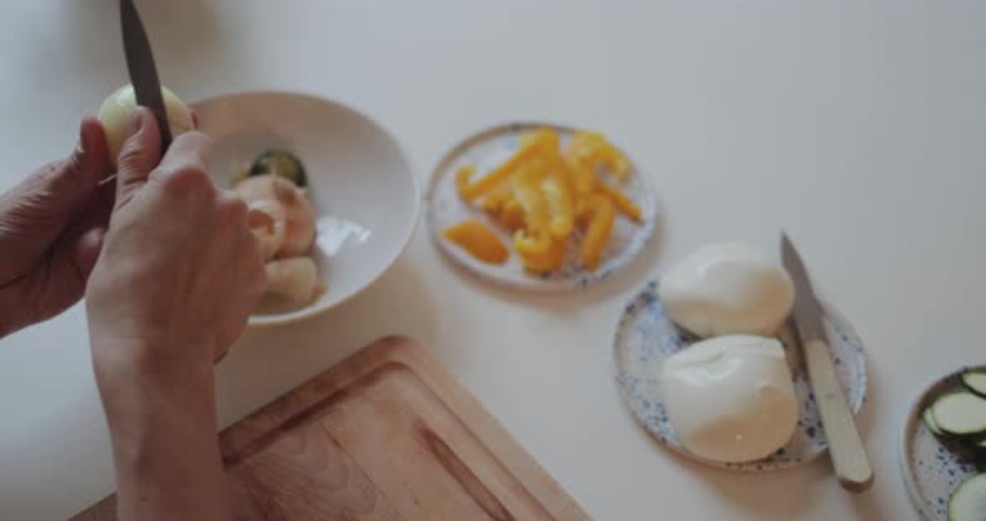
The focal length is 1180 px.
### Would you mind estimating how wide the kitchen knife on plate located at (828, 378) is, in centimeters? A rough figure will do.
2 cm

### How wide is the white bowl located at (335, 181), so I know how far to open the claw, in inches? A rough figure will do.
7 in

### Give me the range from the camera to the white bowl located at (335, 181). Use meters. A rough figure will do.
0.93 m

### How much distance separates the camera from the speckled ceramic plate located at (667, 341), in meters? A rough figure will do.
0.85 m

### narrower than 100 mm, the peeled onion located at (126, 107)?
Yes

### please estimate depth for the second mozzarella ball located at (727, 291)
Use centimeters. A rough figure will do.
81 cm

